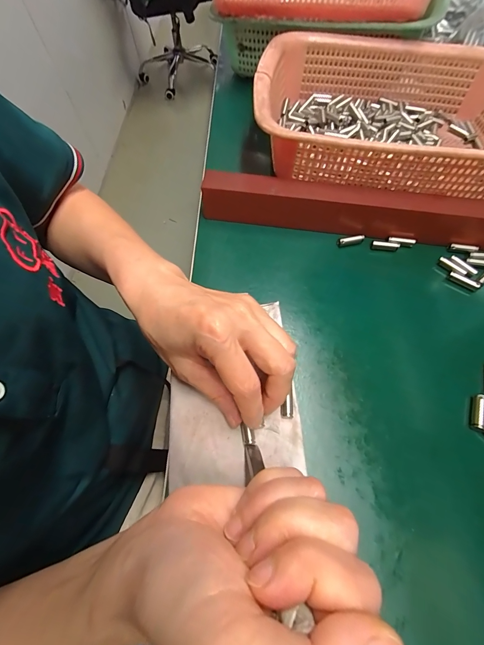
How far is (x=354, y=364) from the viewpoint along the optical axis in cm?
65.9

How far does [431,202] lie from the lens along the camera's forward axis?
257 millimetres

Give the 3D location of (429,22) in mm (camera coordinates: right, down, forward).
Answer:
(208, -333, 317)

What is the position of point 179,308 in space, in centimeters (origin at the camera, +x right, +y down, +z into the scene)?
(-3.8, -0.9, 17.9)

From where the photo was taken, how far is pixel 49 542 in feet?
0.791

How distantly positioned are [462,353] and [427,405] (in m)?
0.118

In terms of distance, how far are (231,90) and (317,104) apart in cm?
14.3

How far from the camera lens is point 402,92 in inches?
14.61

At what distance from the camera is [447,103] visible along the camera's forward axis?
0.370 meters

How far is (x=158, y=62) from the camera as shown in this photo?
2075 millimetres

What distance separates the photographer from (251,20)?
36.2cm

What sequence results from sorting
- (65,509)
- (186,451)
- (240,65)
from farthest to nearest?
(240,65), (65,509), (186,451)

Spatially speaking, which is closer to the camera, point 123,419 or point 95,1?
point 123,419

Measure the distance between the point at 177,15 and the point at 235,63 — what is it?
204.4 centimetres

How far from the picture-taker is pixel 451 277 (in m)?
0.263

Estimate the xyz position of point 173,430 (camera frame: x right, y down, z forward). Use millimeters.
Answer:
(-45, 71, 196)

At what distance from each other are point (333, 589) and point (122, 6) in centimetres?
279.5

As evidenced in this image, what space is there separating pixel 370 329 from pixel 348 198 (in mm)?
434

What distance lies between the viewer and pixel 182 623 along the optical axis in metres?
0.088

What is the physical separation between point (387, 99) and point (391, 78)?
0.075ft

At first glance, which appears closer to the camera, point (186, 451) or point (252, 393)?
point (252, 393)

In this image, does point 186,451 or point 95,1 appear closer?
point 186,451

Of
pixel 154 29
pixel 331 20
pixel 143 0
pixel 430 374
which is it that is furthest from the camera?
pixel 154 29
